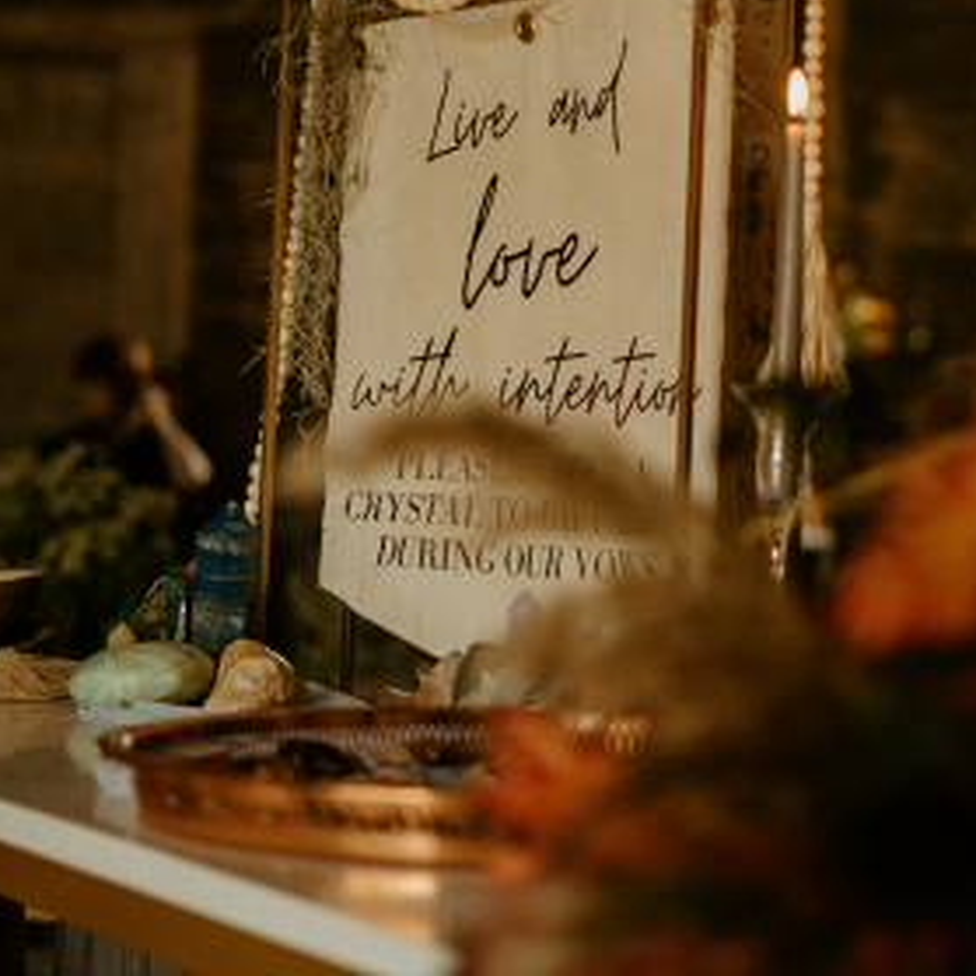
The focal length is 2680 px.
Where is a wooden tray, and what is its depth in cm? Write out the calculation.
Location: (327, 799)
Opposite edges: (138, 785), (641, 743)
Size in the image = sqrt((641 - 138)^2 + (785 - 743)^2) = 505 px
True size ≈ 32.2 cm
Depth = focal length * true size / size in the image = 2680 * 32.2 / 505 = 170.9 cm
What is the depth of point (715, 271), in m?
2.10
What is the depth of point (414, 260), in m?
2.31
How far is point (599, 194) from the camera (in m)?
2.16
